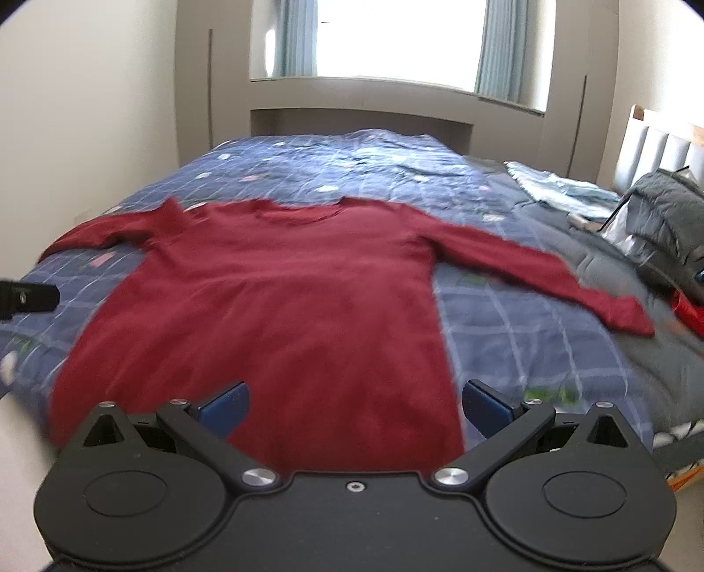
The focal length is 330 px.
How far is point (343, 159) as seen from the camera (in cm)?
99.1

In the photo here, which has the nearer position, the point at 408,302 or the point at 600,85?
the point at 408,302

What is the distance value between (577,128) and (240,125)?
2.182 metres

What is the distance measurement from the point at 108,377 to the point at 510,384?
1.164ft

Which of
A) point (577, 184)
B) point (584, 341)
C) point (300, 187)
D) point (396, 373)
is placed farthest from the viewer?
point (577, 184)

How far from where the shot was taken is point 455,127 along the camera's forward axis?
5.933 ft

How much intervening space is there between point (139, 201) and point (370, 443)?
29.67 inches

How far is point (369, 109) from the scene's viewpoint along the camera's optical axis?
1696 mm

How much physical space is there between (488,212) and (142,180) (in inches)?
72.46

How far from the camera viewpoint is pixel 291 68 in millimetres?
1855

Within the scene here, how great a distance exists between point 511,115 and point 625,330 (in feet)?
5.937

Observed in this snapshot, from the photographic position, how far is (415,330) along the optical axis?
297 mm

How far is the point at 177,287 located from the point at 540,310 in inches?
16.89

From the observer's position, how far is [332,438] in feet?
0.679

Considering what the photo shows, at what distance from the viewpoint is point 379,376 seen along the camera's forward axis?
248mm

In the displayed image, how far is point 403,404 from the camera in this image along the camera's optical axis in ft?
0.752

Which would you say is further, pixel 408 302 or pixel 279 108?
pixel 279 108

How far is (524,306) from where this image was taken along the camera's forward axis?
1.146ft

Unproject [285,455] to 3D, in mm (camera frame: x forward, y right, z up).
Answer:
(195, -47, -100)

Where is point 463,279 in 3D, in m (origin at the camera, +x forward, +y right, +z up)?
(0.392, 0.131, 0.028)

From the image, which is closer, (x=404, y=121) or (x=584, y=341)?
(x=584, y=341)

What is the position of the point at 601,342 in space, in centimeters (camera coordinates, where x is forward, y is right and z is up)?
(29.3, 27.3, -4.5)

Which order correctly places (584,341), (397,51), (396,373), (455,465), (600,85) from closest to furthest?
(455,465)
(396,373)
(584,341)
(600,85)
(397,51)
